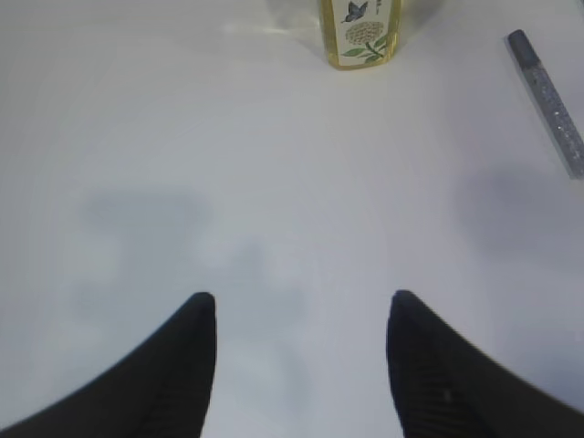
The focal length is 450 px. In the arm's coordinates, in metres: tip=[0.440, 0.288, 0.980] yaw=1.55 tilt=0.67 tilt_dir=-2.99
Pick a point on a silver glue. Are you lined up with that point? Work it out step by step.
Silver glue: at (547, 91)
Spot straight below the gripper: (337, 334)
Offset right in the picture ≈ 0.165 m
Offset up in the picture ≈ 0.182 m
Picture right, in the arm's axes = (cos(yaw), sin(yaw)) = (cos(1.55), sin(1.55)) = (0.021, 1.000)
Picture up, in the arm's axes = (-sin(yaw), cos(yaw)) = (-1.000, 0.021)
Move = offset right * picture right + offset up * picture up = 0.165 * (0.021, 1.000) + 0.182 * (-1.000, 0.021) = (-0.179, 0.169) m
New position = tip + move = (0.440, 0.288) + (-0.179, 0.169) = (0.261, 0.457) m
Distance to move = sqrt((-0.179)^2 + 0.169^2) = 0.246 m
Lined up (within 0.02 m)? 0.246 >= 0.02, so no
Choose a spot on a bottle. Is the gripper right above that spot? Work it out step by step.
Bottle: at (360, 31)
Spot straight below the gripper: (337, 334)
Offset right in the picture ≈ 0.023 m
Offset up in the picture ≈ 0.222 m
Picture right, in the arm's axes = (cos(yaw), sin(yaw)) = (cos(1.55), sin(1.55)) = (0.021, 1.000)
Picture up, in the arm's axes = (-sin(yaw), cos(yaw)) = (-1.000, 0.021)
Move = offset right * picture right + offset up * picture up = 0.023 * (0.021, 1.000) + 0.222 * (-1.000, 0.021) = (-0.222, 0.028) m
New position = tip + move = (0.440, 0.288) + (-0.222, 0.028) = (0.218, 0.316) m
Distance to move = sqrt((-0.222)^2 + 0.028^2) = 0.224 m
Lined up (within 0.02 m)? 0.224 >= 0.02, so no
